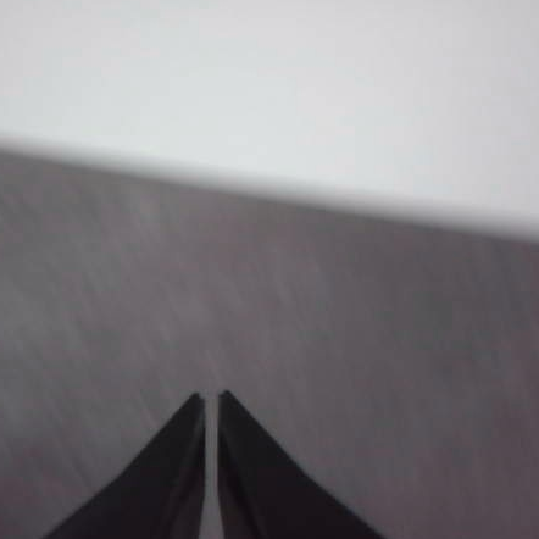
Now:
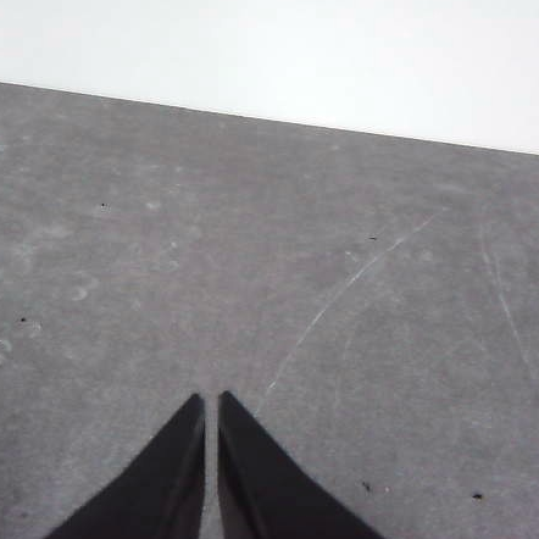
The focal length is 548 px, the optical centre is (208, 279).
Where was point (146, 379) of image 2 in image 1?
hidden
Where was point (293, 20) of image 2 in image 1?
[441, 114]
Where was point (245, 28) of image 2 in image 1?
[392, 121]
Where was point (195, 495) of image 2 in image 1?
on the gripper
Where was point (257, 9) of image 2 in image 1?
[406, 103]
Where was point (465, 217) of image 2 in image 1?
out of view
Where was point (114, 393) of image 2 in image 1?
hidden
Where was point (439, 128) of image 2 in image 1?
out of view
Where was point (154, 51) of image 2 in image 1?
[300, 140]
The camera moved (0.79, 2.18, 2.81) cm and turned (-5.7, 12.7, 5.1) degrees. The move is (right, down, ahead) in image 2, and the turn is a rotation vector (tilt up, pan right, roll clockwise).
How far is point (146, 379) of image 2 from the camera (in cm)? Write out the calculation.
In image 1: hidden, so can't triangulate
Depth: about 28.9 cm
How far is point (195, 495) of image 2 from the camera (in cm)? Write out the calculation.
In image 1: it moves with the camera, so can't triangulate
Depth: about 10.3 cm
